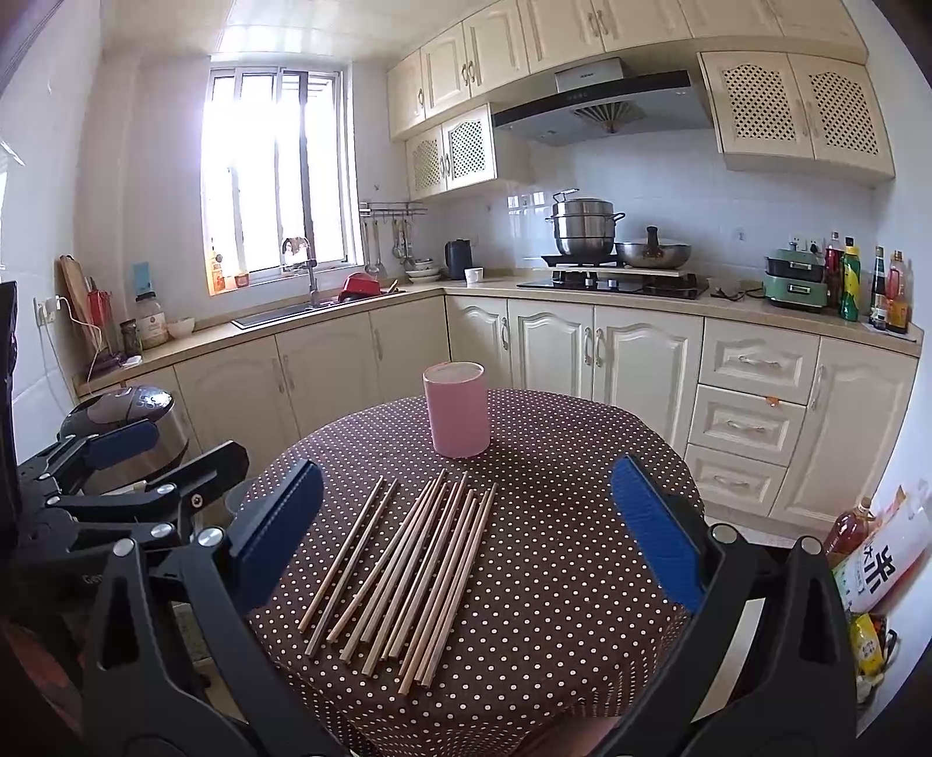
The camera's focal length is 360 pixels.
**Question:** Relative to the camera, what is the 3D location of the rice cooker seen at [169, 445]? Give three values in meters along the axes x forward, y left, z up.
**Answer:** (0.601, 0.693, -0.202)

